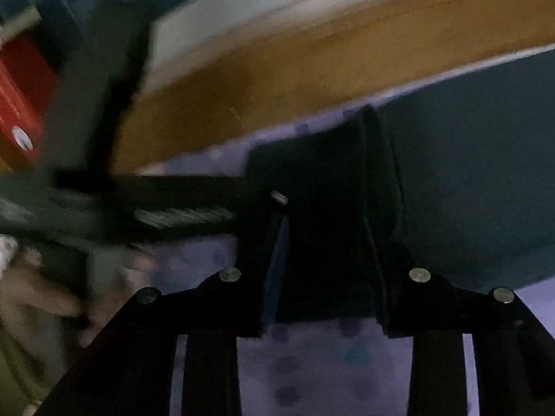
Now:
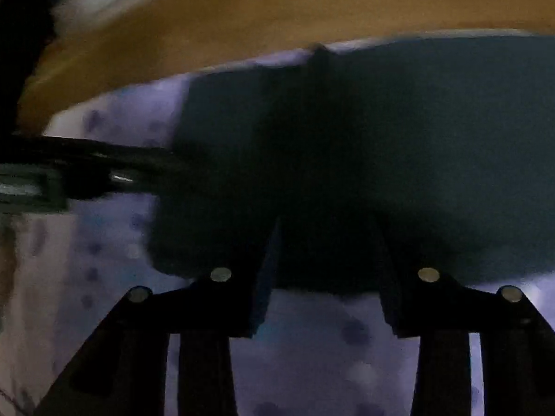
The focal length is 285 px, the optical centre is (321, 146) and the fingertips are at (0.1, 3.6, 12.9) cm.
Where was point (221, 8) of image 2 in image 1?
[254, 78]
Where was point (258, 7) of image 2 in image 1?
[288, 75]
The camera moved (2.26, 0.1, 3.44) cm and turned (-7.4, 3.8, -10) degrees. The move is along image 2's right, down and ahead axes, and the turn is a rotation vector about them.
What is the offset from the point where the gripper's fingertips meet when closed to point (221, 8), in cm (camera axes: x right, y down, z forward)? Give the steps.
Same point in image 1: (254, 78)
Lens distortion: too large to triangulate
Estimated depth ≈ 16.1 cm
Right of the camera ≈ -6.5 cm
Down from the camera ≈ -9.0 cm
Offset = (right, down, depth) - fingertips = (-6.5, -9.0, 16.1) - (0.1, 3.6, 12.9) = (-6.6, -12.6, 3.2) cm
Between the fingers? no
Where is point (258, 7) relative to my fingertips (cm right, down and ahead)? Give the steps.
Same point in image 1: (288, 75)
Lens distortion: too large to triangulate
Estimated depth ≈ 16.3 cm
Right of the camera ≈ -4.0 cm
Down from the camera ≈ -8.9 cm
Offset = (right, down, depth) - fingertips = (-4.0, -8.9, 16.3) - (0.1, 3.6, 12.9) = (-4.1, -12.5, 3.4) cm
Between the fingers? no
